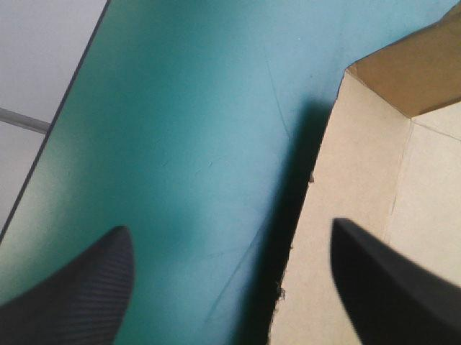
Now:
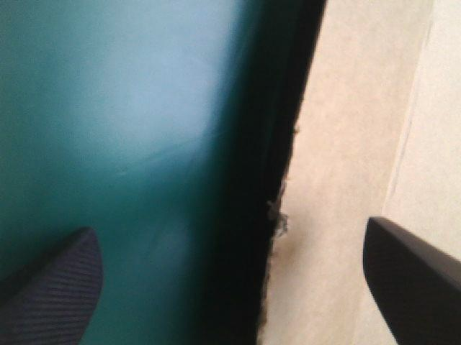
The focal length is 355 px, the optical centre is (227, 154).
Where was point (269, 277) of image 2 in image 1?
[272, 321]
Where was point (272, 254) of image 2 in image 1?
[275, 309]
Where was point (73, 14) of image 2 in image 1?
[201, 184]
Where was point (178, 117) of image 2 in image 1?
[238, 232]
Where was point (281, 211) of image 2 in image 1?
[281, 287]
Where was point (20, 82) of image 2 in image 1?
[176, 209]
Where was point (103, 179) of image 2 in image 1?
[199, 257]
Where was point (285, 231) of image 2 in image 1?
[283, 299]
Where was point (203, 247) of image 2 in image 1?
[242, 308]
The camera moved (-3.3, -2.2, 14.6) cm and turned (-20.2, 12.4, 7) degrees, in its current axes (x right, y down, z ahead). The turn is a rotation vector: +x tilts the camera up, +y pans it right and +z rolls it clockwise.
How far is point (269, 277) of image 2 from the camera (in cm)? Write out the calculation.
Match in image 1: (272, 321)
Lens distortion: small
Without the rotation = (272, 321) rotated by (20.2, -12.4, -7) degrees = (205, 183)
Disparity in y = 183 - 277 = -94 px
Pixels from centre = 183 - 154 = 29 px
Depth = (focal length * move down - pixels from centre * move ahead) / disparity = (355 * (-2.2) - 29 * 14.6) / (-94) = (-781 - 423.4) / (-94) = -1204.4 / (-94) = 12.8 cm
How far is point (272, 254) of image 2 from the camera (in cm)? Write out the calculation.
Match in image 1: (275, 309)
Lens distortion: small
Without the rotation = (275, 309) rotated by (20.2, -12.4, -7) degrees = (206, 172)
Disparity in y = 172 - 254 = -82 px
Pixels from centre = 172 - 154 = 18 px
Depth = (focal length * move down - pixels from centre * move ahead) / disparity = (355 * (-2.2) - 18 * 14.6) / (-82) = (-781 - 262.8) / (-82) = -1043.8 / (-82) = 12.7 cm
